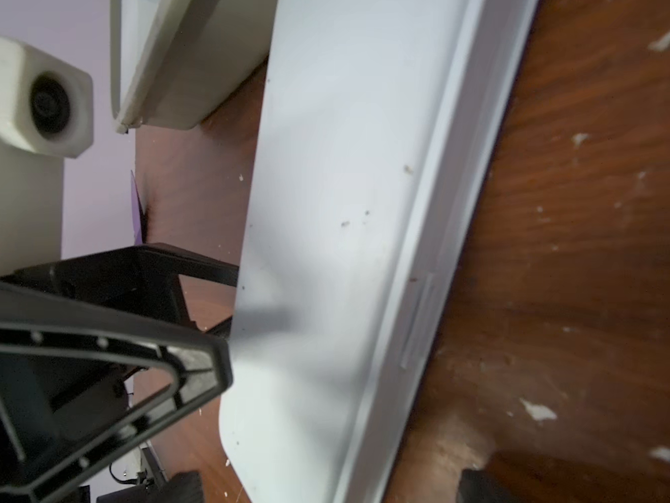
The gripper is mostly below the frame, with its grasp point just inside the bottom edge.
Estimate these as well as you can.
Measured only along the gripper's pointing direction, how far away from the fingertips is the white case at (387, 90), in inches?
1.3 inches
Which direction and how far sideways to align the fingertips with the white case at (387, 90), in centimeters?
Right 1.8 centimeters
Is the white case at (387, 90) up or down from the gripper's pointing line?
Up
